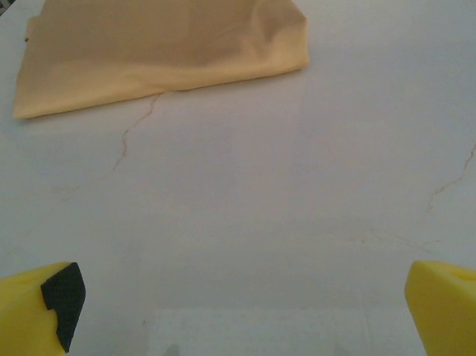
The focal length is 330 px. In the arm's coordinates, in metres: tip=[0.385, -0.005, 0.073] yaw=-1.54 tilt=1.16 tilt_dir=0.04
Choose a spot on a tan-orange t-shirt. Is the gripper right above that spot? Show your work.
Tan-orange t-shirt: at (159, 30)
Spot straight below the gripper: (248, 329)
Error right in the picture ≈ -0.060 m
Error up in the picture ≈ 0.195 m
Picture right, in the arm's axes = (cos(yaw), sin(yaw)) = (cos(-1.54), sin(-1.54)) = (0.031, -1.000)
Picture up, in the arm's axes = (-sin(yaw), cos(yaw)) = (1.000, 0.031)
Move = error right * picture right + error up * picture up = -0.060 * (0.031, -1.000) + 0.195 * (1.000, 0.031) = (0.193, 0.066) m
Goal = tip + move = (0.385, -0.005) + (0.193, 0.066) = (0.578, 0.061) m
Length of the move = sqrt(0.193^2 + 0.066^2) = 0.204 m
Lined up (within 0.02 m)? 0.204 >= 0.02, so no
